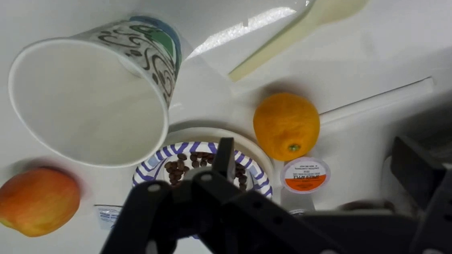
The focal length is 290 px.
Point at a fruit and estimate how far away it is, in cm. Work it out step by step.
Pixel: (40, 194)
Edge pixels: (39, 168), (39, 235)
Apparent size = 235 - 168 = 67 px
Physical size ~ 7.1 cm
Distance from the camera = focal length * physical size / apparent size = 290 * 7.1 / 67 = 30.7 cm
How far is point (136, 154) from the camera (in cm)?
19.5
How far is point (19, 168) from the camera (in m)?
0.347
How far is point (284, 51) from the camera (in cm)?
27.2
